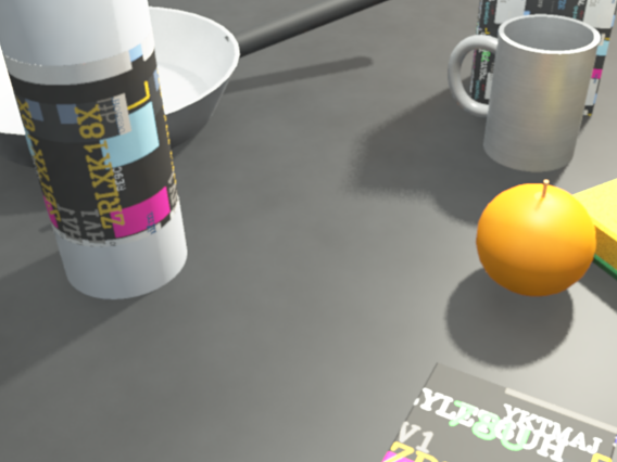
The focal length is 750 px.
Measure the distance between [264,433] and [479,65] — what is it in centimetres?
36.5

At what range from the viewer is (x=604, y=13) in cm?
55.7

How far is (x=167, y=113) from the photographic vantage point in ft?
1.76

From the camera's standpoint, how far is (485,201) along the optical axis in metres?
0.52

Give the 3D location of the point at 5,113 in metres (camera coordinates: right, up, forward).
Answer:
(-0.254, 0.099, 0.629)

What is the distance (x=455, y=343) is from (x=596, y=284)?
0.334 feet

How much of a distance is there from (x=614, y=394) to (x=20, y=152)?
42.4cm

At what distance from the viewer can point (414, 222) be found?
50.0cm

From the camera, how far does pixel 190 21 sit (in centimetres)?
68.5

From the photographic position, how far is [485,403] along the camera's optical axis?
34.3cm

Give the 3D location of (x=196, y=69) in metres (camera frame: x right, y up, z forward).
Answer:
(-0.102, 0.146, 0.679)

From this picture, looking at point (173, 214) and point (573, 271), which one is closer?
point (573, 271)

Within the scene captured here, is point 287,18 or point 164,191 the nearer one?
point 164,191

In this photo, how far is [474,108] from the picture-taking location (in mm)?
573

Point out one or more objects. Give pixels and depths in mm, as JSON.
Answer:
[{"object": "mug", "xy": [531, 89], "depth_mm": 509}]

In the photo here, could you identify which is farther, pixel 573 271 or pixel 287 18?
pixel 287 18

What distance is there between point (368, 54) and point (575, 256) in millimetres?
369

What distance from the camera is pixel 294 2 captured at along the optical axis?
2.710ft
